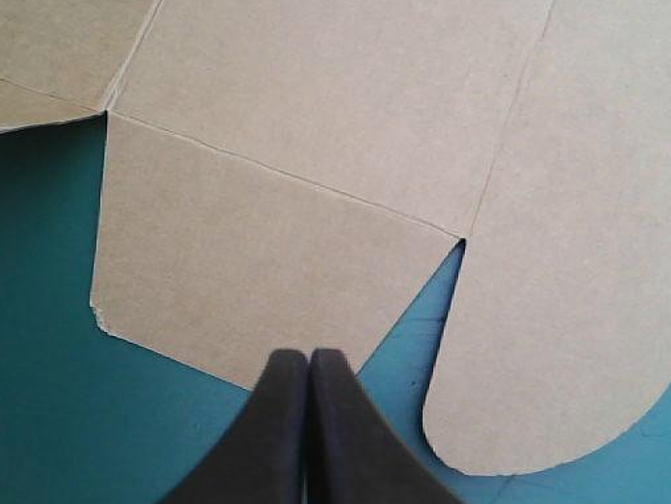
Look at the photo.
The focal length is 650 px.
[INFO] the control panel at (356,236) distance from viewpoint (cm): no control panel in this image
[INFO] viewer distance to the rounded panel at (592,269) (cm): 29.6
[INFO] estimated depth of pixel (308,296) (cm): 29.7
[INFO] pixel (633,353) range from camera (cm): 29.0
